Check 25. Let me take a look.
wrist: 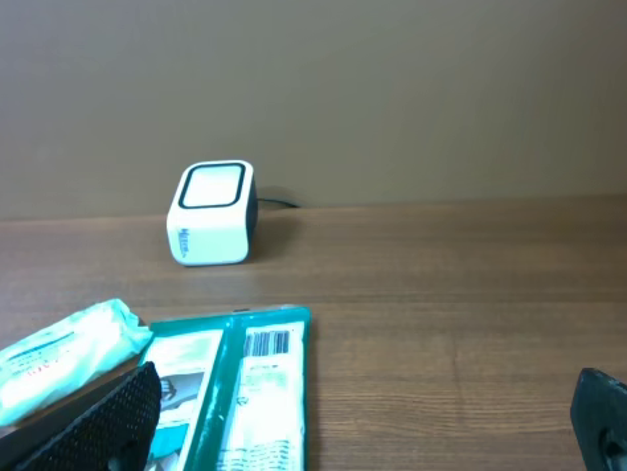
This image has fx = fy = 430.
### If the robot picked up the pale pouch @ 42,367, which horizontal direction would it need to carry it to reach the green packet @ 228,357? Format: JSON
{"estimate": "right"}

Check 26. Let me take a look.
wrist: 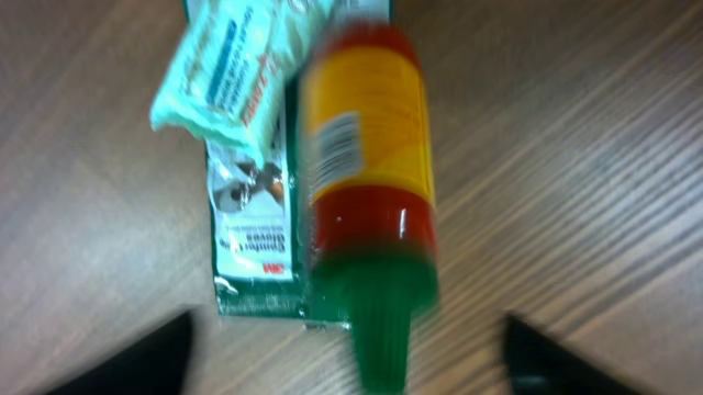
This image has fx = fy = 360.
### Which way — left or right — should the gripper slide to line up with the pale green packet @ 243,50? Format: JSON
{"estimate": "left"}

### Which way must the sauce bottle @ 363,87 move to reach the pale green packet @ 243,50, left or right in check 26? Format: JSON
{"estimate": "left"}

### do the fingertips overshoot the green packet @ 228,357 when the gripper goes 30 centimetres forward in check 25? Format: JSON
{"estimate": true}

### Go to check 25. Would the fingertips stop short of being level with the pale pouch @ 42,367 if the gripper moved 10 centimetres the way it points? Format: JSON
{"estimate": true}

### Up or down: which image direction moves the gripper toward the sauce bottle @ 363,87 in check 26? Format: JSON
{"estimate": "up"}

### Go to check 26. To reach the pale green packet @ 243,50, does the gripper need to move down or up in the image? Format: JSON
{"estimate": "up"}

